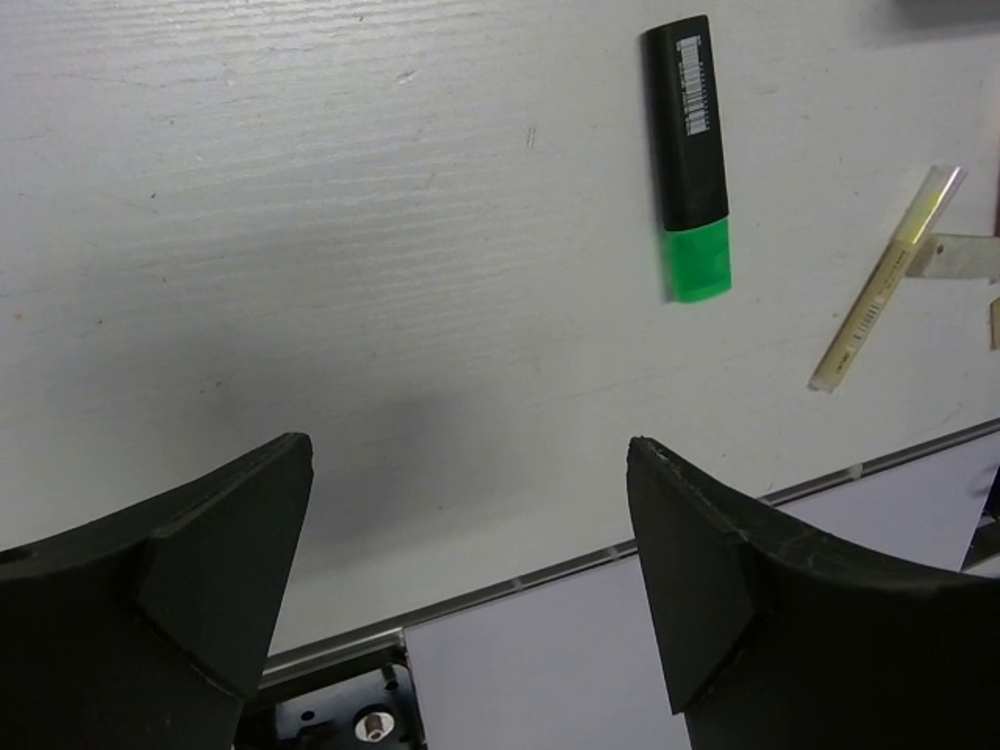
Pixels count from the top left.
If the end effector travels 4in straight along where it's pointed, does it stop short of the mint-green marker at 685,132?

Yes

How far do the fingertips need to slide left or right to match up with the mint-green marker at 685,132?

Right by 3.1in

